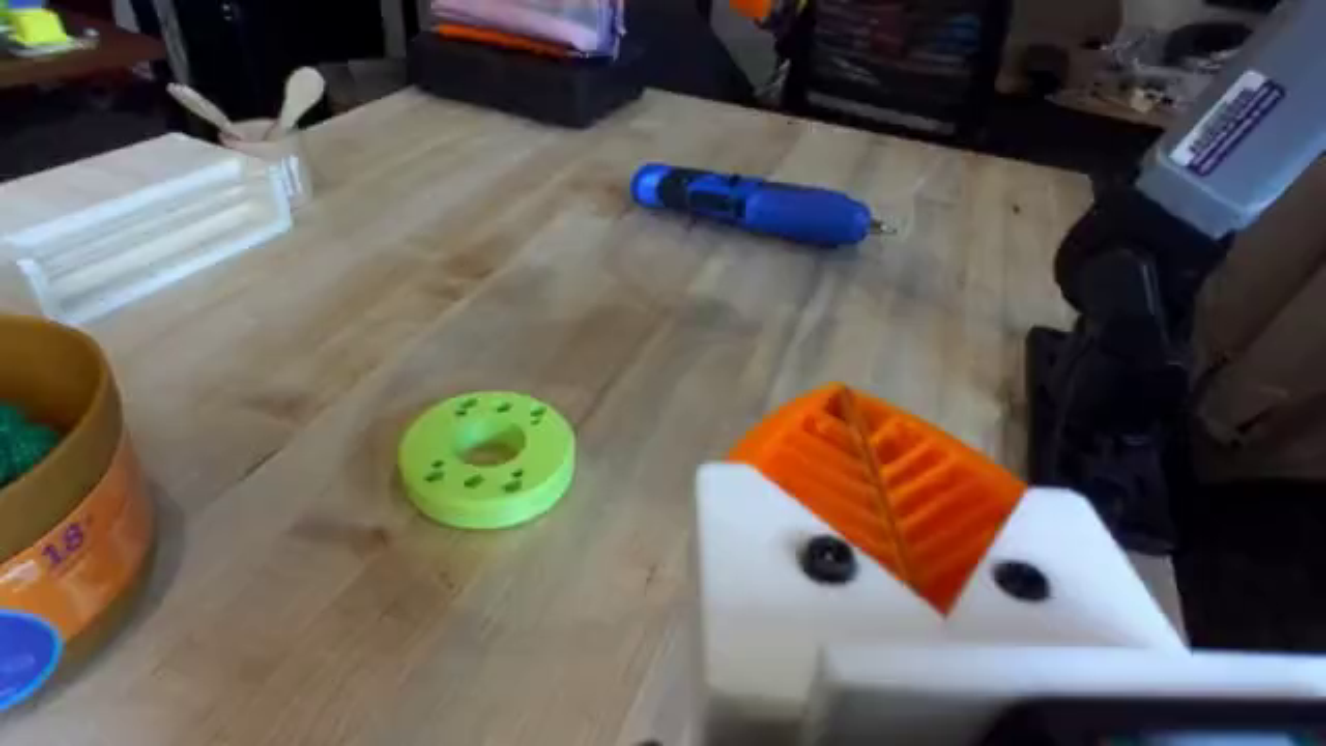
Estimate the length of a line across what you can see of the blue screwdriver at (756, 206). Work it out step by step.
True span ≈ 4.8 cm
Opposite edges: (752, 233), (761, 178)
Span in pixels = √((761 - 752)² + (233 - 178)²) = 56 px
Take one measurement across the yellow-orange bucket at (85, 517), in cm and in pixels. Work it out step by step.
True span ≈ 13.1 cm
Opposite edges: (77, 330), (77, 664)
Span in pixels = 664 - 330 = 334 px
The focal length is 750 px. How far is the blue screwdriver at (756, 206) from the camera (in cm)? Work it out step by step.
Distance = focal length · true span / span in pixels = 750 · 4.8 / 56 = 64.3 cm
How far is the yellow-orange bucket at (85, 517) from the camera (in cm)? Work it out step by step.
Distance = focal length · true span / span in pixels = 750 · 13.1 / 334 = 29.4 cm
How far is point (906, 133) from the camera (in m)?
1.909
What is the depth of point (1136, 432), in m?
0.439
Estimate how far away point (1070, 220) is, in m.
0.751
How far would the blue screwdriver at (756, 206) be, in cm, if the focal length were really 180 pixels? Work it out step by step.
Distance = focal length · true span / span in pixels = 180 · 4.8 / 56 = 15.4 cm
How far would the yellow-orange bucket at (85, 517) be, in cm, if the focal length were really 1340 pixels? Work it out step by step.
Distance = focal length · true span / span in pixels = 1340 · 13.1 / 334 = 52.6 cm
